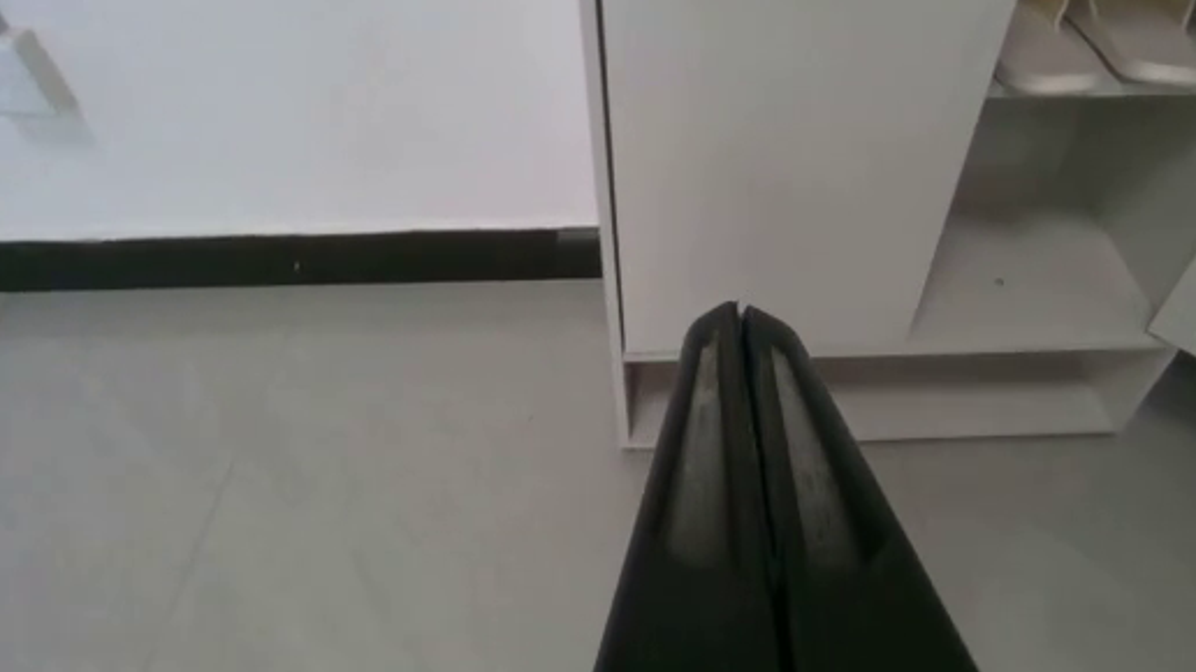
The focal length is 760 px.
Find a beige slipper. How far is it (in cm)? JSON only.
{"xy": [1132, 8], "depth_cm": 69.1}
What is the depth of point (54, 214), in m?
0.958
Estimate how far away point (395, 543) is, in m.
0.800
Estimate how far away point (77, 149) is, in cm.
89.6
